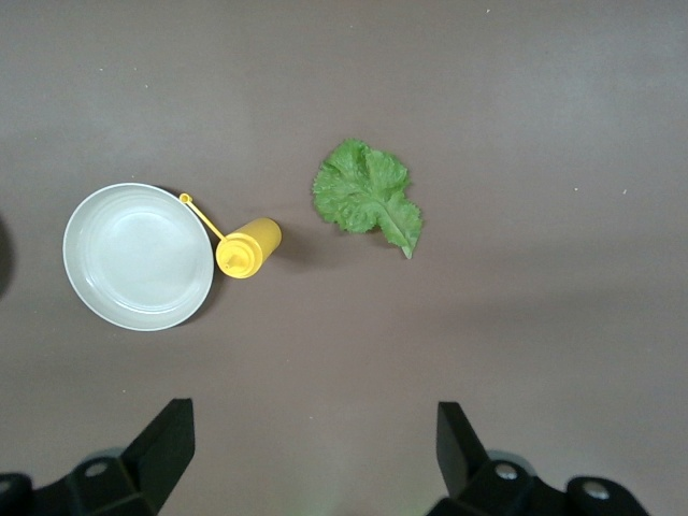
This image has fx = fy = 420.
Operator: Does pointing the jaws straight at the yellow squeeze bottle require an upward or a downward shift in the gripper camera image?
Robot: up
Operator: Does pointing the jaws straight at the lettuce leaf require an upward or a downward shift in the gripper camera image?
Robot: up
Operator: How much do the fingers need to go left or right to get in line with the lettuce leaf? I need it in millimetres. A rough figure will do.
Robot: 34 millimeters right
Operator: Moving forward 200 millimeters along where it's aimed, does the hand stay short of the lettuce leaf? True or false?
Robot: true
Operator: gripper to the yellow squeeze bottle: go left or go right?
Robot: left
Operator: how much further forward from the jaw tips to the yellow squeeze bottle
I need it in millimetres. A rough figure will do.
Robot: 250 millimeters
